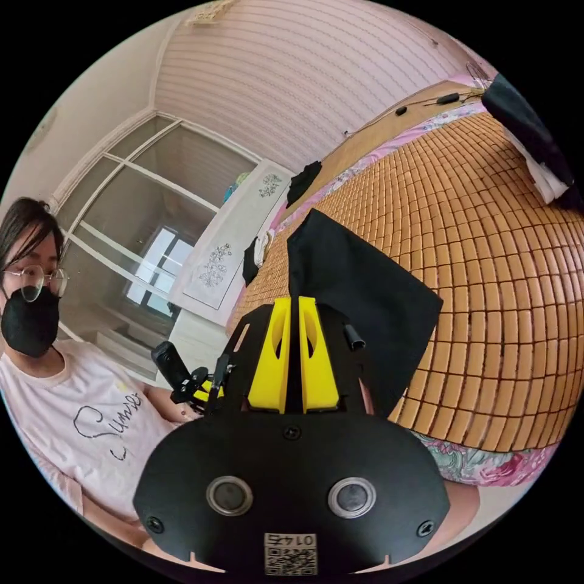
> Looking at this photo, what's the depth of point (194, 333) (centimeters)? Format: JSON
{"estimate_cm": 143.3}
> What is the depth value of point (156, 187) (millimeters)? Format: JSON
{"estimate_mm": 1194}
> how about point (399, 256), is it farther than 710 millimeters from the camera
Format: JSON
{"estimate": false}
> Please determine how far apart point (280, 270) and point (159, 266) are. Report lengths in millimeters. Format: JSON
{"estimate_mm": 1315}
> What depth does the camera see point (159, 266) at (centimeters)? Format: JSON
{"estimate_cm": 132.8}
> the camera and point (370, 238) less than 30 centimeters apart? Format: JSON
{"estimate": false}
